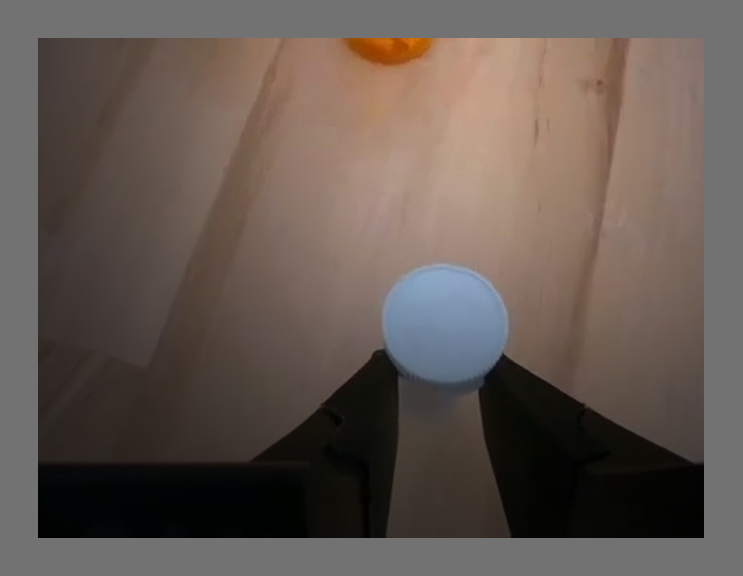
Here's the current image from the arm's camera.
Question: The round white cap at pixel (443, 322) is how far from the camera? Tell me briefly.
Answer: Roughly 90 millimetres from the viewpoint.

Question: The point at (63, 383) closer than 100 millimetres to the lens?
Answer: No.

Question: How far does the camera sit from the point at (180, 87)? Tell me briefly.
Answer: Approximately 176 millimetres.

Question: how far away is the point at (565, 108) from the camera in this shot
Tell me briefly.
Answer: Around 176 millimetres.

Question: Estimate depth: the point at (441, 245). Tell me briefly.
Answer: It's about 162 millimetres away.

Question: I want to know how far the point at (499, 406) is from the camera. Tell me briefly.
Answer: Close to 86 millimetres.

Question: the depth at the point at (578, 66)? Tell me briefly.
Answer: About 181 millimetres from the camera.

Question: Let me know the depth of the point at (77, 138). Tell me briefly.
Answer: 171 millimetres from the camera.

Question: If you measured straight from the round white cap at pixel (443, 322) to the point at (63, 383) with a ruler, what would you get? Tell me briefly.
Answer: Just about 130 millimetres.

